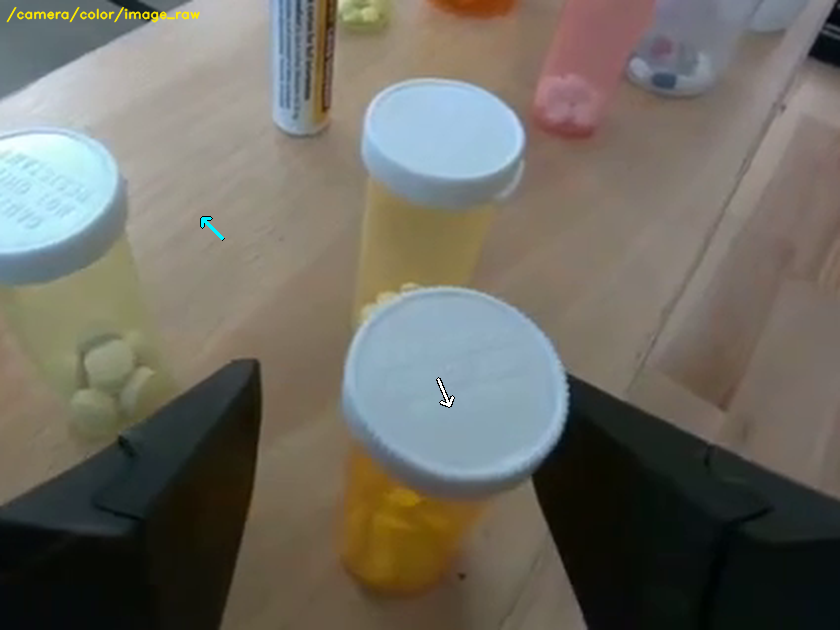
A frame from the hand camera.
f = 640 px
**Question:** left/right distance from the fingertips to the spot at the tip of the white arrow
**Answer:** 0.2 centimetres right

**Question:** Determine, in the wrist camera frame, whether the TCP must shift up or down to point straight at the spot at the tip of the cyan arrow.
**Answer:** up

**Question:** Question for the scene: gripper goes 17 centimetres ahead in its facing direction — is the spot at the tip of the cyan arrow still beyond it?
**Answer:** no

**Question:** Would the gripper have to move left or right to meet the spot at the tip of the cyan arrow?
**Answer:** left

